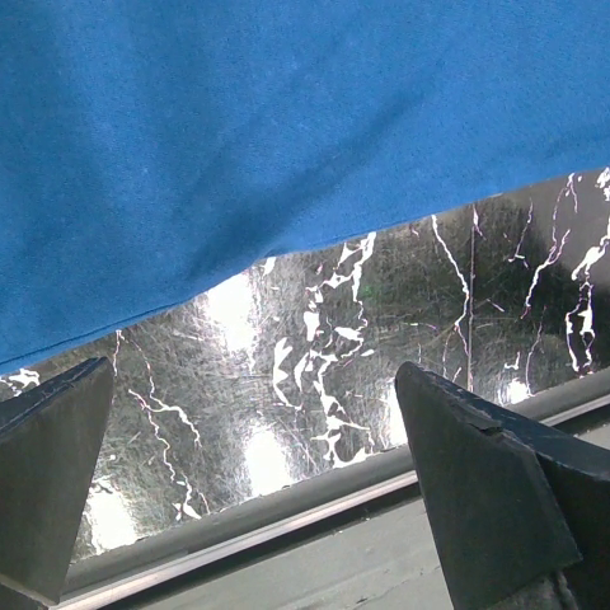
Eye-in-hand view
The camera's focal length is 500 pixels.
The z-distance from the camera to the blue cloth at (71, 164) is 16.8 centimetres.
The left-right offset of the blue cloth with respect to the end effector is 6.3 centimetres to the left.
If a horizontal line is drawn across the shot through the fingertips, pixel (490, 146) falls above it.
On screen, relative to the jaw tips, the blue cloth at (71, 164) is higher.
